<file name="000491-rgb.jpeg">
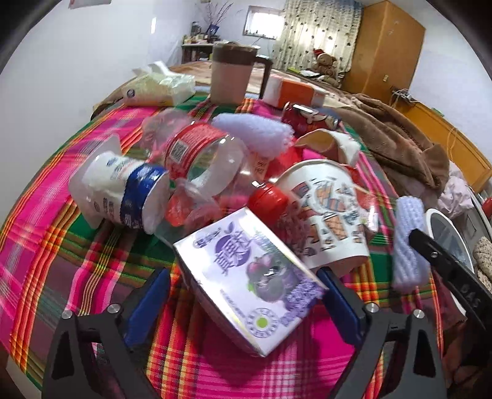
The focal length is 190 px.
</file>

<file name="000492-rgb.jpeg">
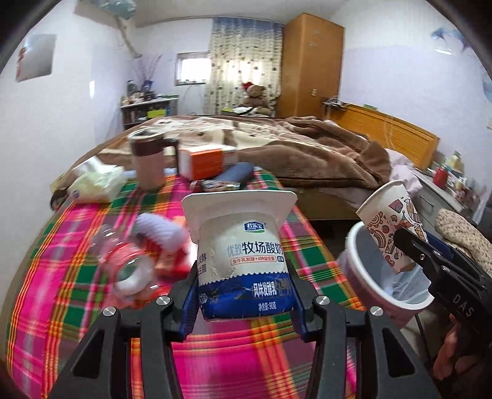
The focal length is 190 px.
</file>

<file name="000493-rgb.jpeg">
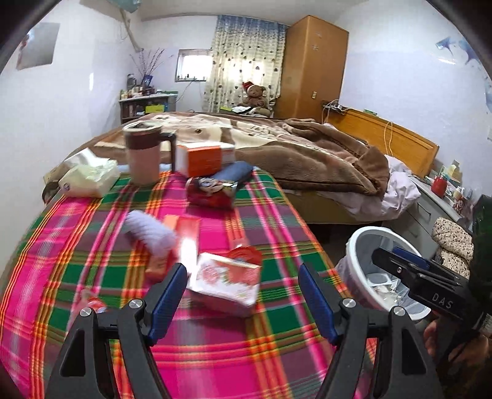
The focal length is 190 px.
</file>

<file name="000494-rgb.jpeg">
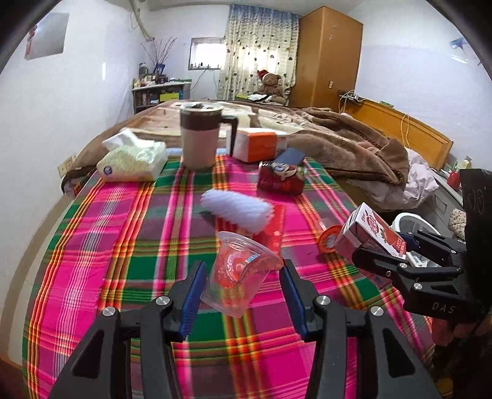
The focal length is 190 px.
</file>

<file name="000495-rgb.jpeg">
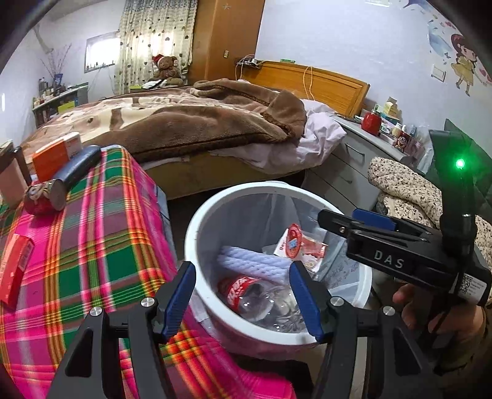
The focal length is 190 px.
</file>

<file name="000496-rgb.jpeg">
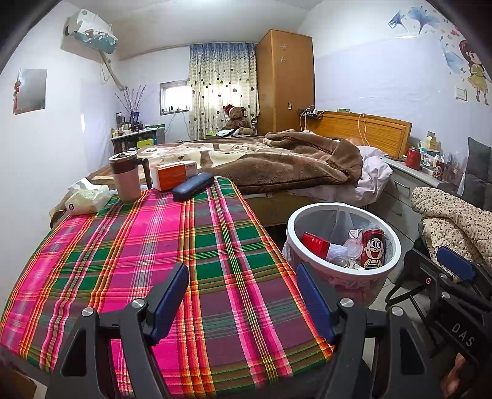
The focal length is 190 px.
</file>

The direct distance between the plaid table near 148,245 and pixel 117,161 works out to 0.273 meters.
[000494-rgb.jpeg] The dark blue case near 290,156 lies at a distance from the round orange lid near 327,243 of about 0.257 meters.
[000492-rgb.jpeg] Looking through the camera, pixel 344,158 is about 0.715 meters away.
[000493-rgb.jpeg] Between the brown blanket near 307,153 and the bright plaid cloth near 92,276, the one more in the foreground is the bright plaid cloth.
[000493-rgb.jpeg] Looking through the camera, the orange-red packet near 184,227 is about 0.266 meters away.
